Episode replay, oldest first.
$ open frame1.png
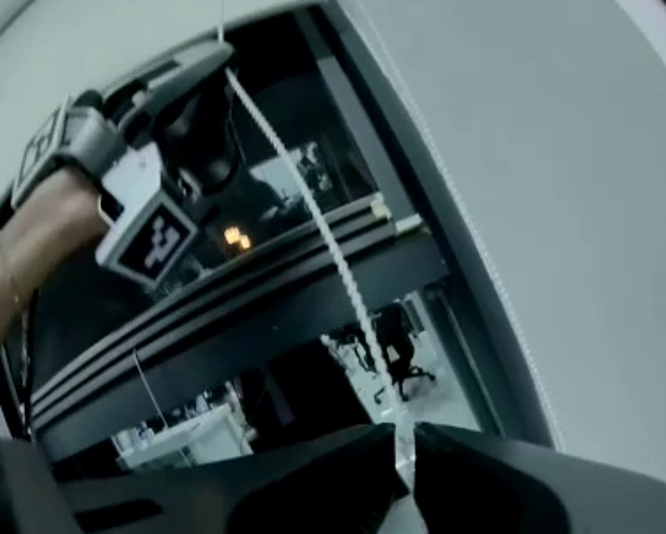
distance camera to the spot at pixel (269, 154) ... 0.370m
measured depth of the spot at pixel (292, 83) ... 0.377m
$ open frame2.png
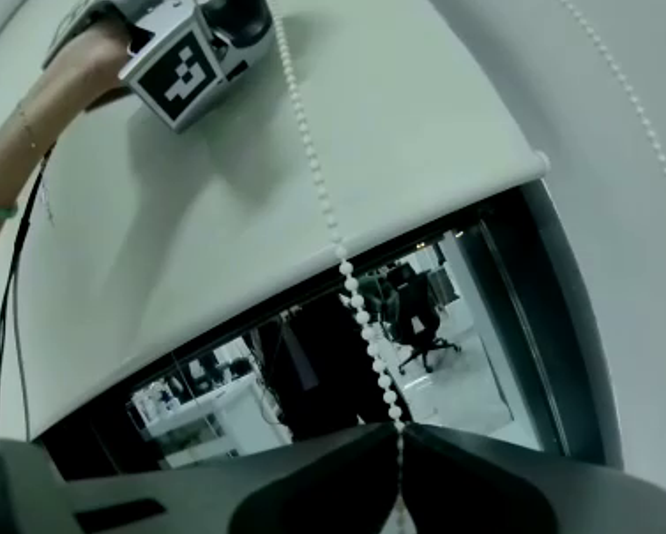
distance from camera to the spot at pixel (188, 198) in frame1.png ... 0.200m
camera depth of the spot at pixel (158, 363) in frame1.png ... 0.345m
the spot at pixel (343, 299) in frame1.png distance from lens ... 0.329m
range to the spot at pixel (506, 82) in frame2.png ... 0.206m
